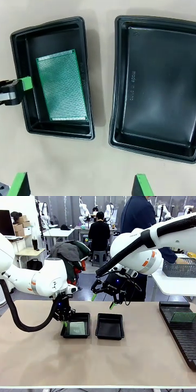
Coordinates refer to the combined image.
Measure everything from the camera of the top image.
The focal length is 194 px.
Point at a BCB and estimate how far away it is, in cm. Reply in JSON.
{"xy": [63, 86], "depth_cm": 33.1}
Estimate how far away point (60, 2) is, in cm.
27.3
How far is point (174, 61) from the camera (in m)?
0.234
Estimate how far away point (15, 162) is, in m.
0.484
